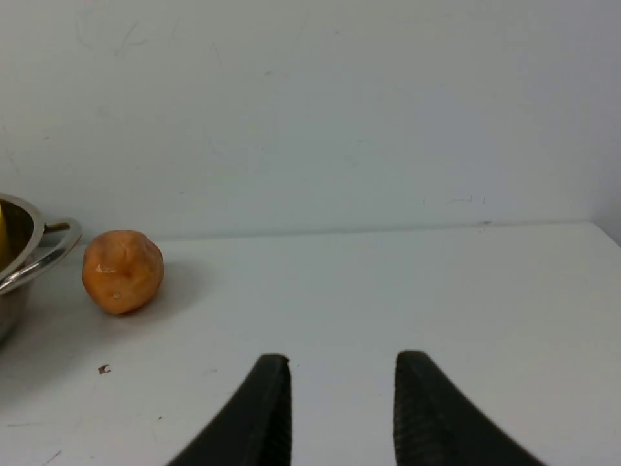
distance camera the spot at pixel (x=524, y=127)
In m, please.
~0.551 metres.

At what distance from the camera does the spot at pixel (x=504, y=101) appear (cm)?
~53.9 centimetres.

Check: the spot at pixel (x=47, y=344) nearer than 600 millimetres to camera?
Yes.

